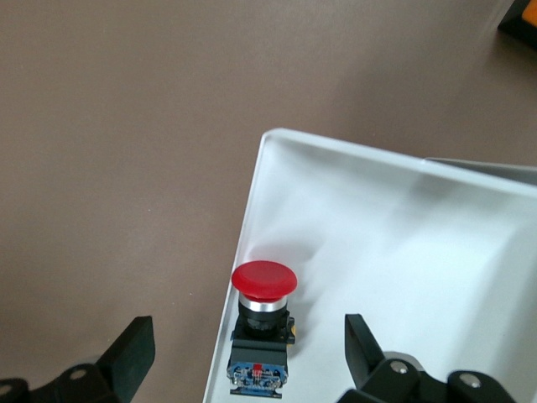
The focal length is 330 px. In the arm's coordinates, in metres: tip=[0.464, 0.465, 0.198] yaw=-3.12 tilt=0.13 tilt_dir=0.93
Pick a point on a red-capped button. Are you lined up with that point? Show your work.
Red-capped button: at (262, 319)
Where the gripper would land: (254, 299)
Offset right in the image ≈ 0.004 m
Offset up in the image ≈ -0.013 m
Image right, in the arm's axes = (cos(yaw), sin(yaw)) = (cos(-3.12), sin(-3.12)) = (-1.000, -0.022)
Image up, in the arm's axes = (-sin(yaw), cos(yaw)) = (0.022, -1.000)
Move = offset right × image right + offset up × image up = 0.004 × (-1.000, -0.022) + (-0.013) × (0.022, -1.000) = (-0.004, 0.013) m
New position = tip + move = (0.464, 0.465) + (-0.004, 0.013) = (0.460, 0.478) m
Length of the move = √((-0.004)² + 0.013²) = 0.014 m
Lined up (within 0.02 m)? 0.014 < 0.02, so yes
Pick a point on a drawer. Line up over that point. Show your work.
Drawer: at (419, 252)
Where the gripper would land: (254, 299)
Offset right in the image ≈ 0.101 m
Offset up in the image ≈ 0.018 m
Image right, in the arm's axes = (cos(yaw), sin(yaw)) = (cos(-3.12), sin(-3.12)) = (-1.000, -0.022)
Image up, in the arm's axes = (-sin(yaw), cos(yaw)) = (0.022, -1.000)
Move = offset right × image right + offset up × image up = 0.101 × (-1.000, -0.022) + 0.018 × (0.022, -1.000) = (-0.101, -0.020) m
New position = tip + move = (0.464, 0.465) + (-0.101, -0.020) = (0.363, 0.445) m
Length of the move = √((-0.101)² + (-0.020)²) = 0.103 m
Lined up to begin with (within 0.02 m)? 0.103 ≥ 0.02, so no
